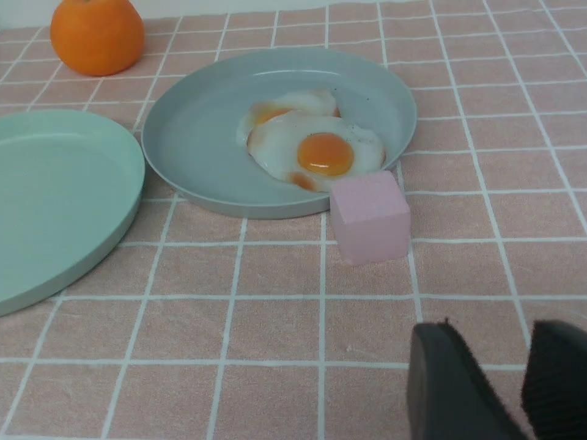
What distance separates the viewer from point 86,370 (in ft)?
0.873

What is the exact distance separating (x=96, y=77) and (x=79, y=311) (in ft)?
0.849

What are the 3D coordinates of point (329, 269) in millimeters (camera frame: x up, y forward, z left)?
(-27, 302, -19)

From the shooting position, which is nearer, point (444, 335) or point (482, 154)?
point (444, 335)

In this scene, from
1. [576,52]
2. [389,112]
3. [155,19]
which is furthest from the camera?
[155,19]

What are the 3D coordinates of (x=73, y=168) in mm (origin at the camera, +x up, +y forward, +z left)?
(35, 380, 153)

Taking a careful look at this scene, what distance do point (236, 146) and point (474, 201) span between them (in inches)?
6.31

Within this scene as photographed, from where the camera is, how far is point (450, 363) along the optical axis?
0.314 feet

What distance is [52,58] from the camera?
20.09 inches

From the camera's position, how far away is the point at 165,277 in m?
0.306

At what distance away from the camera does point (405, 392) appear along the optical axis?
248 mm

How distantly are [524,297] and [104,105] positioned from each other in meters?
0.339

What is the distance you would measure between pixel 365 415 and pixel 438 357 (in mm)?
157

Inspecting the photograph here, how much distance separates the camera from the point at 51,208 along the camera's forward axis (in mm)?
351

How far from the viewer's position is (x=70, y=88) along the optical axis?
0.468 metres

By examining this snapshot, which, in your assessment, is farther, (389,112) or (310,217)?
(389,112)

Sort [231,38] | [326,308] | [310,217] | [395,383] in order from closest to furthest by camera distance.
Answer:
1. [395,383]
2. [326,308]
3. [310,217]
4. [231,38]

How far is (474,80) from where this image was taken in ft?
1.403

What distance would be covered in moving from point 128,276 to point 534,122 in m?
0.282

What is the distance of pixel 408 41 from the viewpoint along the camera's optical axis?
478 millimetres

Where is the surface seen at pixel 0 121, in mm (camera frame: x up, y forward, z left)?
(73, 405, 217)

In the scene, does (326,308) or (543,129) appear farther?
(543,129)

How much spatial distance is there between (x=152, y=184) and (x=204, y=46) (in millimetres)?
195
